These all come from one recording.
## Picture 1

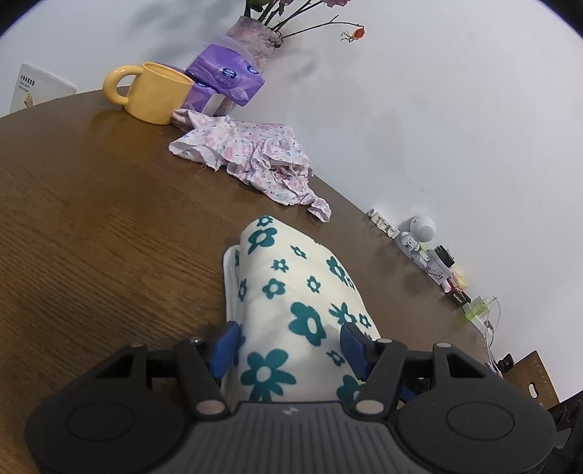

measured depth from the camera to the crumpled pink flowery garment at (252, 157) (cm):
39
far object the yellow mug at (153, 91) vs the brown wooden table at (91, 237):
yellow mug
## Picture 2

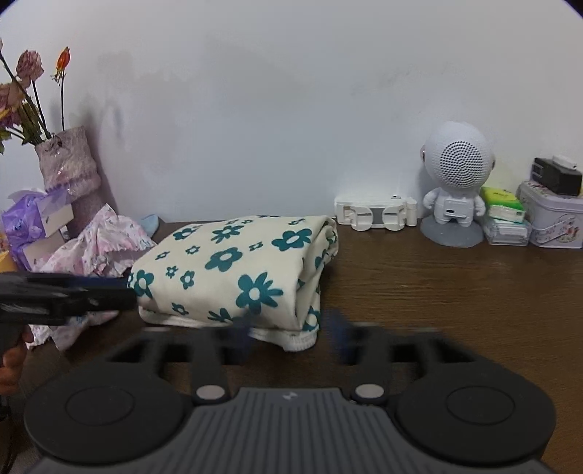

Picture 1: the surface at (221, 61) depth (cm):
36
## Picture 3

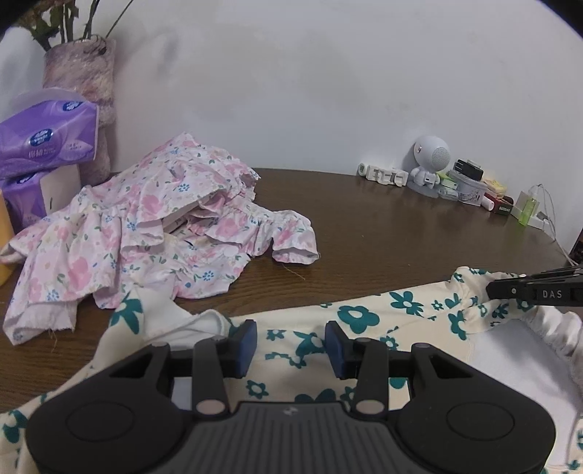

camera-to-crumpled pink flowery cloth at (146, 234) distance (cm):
20
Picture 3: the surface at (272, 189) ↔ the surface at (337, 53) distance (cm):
30
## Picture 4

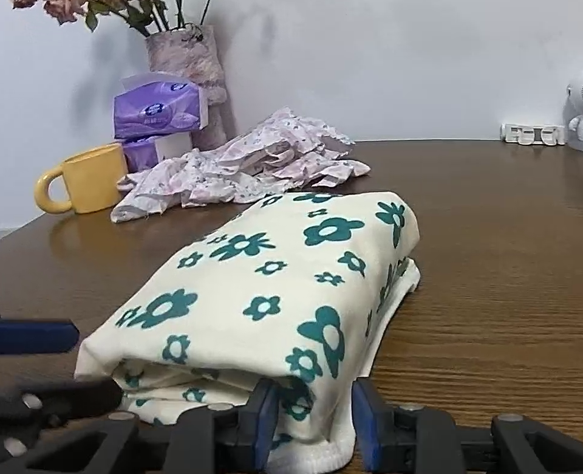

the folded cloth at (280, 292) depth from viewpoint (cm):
17
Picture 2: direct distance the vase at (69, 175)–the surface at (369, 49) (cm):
56
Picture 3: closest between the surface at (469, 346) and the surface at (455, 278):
surface at (469, 346)
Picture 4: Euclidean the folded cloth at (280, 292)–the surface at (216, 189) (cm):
36
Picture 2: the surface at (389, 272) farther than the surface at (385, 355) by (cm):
18
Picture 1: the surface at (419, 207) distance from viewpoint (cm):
77
